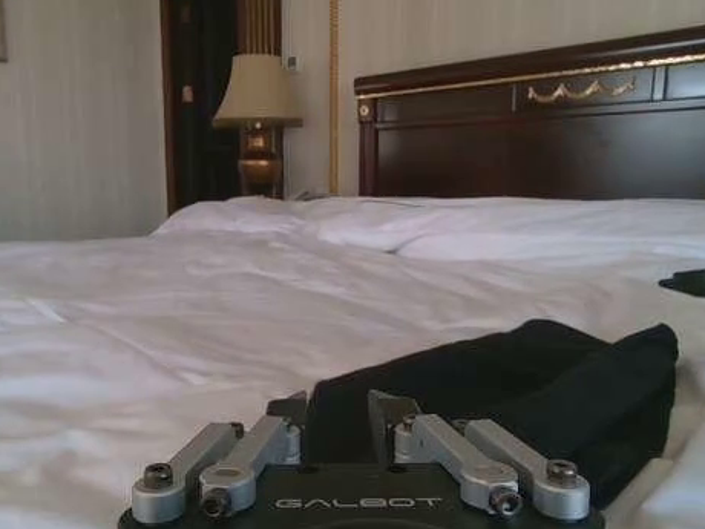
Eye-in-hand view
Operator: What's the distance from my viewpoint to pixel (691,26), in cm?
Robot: approximately 184.3 cm
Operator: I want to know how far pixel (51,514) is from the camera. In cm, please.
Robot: approximately 30.7 cm
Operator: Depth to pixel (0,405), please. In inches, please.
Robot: approximately 18.1 in
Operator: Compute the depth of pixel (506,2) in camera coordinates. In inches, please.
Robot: approximately 87.4 in
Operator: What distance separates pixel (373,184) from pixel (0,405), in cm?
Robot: approximately 228.0 cm
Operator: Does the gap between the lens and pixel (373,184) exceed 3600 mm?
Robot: no
